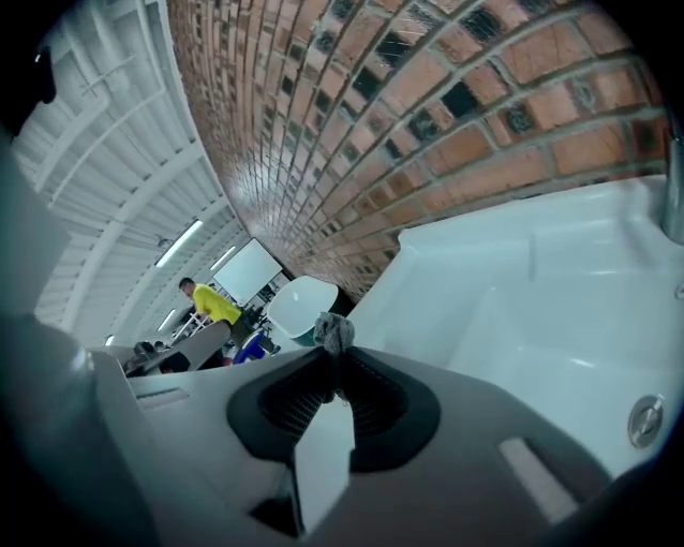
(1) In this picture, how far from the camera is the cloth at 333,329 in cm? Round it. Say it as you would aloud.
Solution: nine centimetres
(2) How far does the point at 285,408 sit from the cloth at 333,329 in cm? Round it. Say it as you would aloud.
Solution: five centimetres
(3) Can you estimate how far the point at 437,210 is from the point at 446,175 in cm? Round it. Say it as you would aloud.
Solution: eight centimetres
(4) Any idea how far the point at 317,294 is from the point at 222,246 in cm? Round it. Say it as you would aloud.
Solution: three hundred forty-five centimetres
